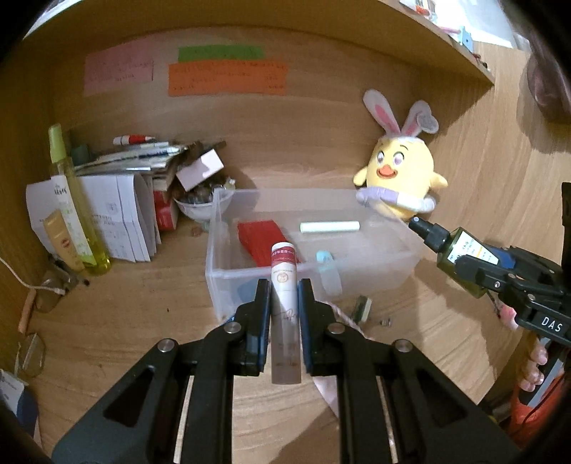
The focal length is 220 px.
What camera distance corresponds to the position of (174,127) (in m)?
0.322

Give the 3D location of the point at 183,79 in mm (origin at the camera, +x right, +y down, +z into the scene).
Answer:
(-171, -256, 277)

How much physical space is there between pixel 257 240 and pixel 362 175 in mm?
314

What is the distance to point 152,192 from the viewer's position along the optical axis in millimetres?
271

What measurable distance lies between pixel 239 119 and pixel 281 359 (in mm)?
377

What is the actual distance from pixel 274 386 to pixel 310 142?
0.415 metres

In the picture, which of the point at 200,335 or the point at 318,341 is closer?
the point at 318,341

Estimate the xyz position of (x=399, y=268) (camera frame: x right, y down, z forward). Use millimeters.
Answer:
(142, 48, 244)

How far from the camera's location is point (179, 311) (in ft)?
0.727

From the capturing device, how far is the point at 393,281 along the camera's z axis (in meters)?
0.263

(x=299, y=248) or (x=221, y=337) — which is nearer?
(x=221, y=337)

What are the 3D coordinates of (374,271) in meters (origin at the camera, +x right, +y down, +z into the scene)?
(0.102, 0.047, 0.233)

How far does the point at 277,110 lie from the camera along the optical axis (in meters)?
0.362

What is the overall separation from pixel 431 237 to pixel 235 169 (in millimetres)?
355

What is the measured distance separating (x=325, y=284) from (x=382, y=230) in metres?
0.169

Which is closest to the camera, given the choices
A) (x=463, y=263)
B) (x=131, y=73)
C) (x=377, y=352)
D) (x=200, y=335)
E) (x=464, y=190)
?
(x=377, y=352)

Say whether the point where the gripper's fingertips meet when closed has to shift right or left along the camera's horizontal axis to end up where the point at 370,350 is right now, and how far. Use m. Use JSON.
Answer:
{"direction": "right", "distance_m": 0.032}

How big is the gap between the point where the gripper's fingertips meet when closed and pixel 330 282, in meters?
0.108

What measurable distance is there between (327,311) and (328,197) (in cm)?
27.8

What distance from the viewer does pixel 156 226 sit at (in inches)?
11.58

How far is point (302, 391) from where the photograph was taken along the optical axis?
0.165 meters

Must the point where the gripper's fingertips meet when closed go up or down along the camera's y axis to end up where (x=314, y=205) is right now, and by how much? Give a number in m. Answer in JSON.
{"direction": "up", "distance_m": 0.076}

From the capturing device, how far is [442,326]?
22.1cm

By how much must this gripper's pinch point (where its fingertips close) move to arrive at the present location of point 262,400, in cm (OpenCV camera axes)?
(-2.0, 11.9, 2.4)

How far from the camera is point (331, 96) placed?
1.209 feet

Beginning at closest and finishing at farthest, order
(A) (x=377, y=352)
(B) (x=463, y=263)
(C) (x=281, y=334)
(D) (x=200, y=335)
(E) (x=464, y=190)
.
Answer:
(A) (x=377, y=352), (C) (x=281, y=334), (B) (x=463, y=263), (D) (x=200, y=335), (E) (x=464, y=190)

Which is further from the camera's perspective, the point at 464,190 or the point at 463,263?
the point at 464,190
